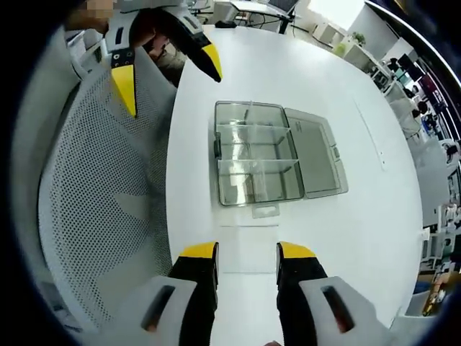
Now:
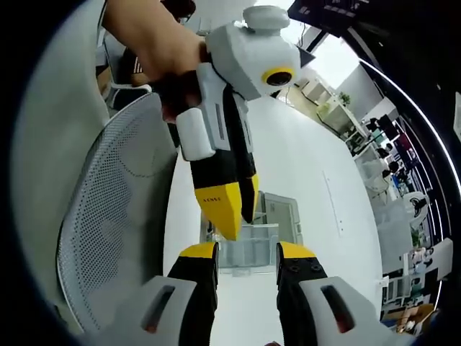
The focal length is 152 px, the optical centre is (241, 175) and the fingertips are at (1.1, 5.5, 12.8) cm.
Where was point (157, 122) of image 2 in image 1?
[143, 64]
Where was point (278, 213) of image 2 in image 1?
[307, 134]
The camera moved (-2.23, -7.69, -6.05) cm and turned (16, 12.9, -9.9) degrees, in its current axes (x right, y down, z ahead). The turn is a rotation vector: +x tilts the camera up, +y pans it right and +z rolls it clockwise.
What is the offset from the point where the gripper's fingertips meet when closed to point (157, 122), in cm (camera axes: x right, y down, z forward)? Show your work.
In image 1: (143, 64)
Lens distortion: too large to triangulate
Estimated depth ≈ 24.1 cm
Right of the camera ≈ -15.8 cm
Down from the camera ≈ -9.8 cm
From the fingertips = (right, down, depth) − fingertips = (-15.8, -9.8, 24.1) − (1.1, 5.5, 12.8) = (-16.9, -15.3, 11.3) cm
Between the fingers? no
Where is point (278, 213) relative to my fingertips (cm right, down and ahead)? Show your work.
In image 1: (307, 134)
Lens distortion: too large to triangulate
Estimated depth ≈ 35.9 cm
Right of the camera ≈ 9.0 cm
Down from the camera ≈ 9.5 cm
From the fingertips = (right, down, depth) − fingertips = (9.0, 9.5, 35.9) − (1.1, 5.5, 12.8) = (7.9, 4.0, 23.1) cm
Between the fingers? no
